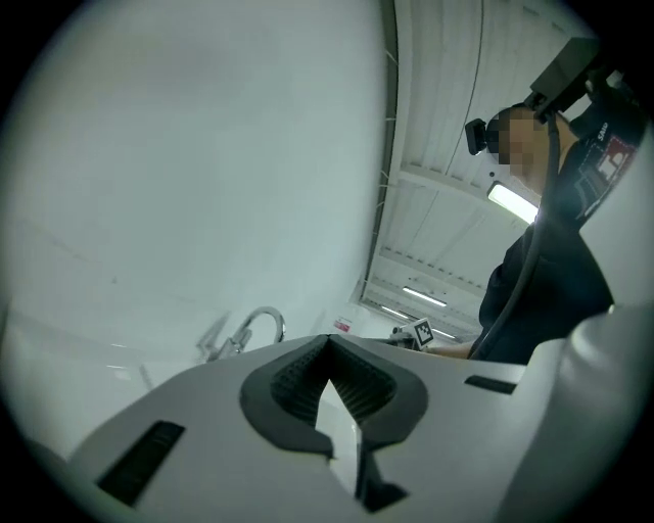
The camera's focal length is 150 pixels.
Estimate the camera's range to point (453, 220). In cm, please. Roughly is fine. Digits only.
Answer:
180
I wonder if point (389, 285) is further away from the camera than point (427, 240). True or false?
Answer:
true
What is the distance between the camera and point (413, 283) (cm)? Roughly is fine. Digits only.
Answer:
399
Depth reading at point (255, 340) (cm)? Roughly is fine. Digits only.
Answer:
63
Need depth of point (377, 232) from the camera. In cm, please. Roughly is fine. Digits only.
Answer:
266
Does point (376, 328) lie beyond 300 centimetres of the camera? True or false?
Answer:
true
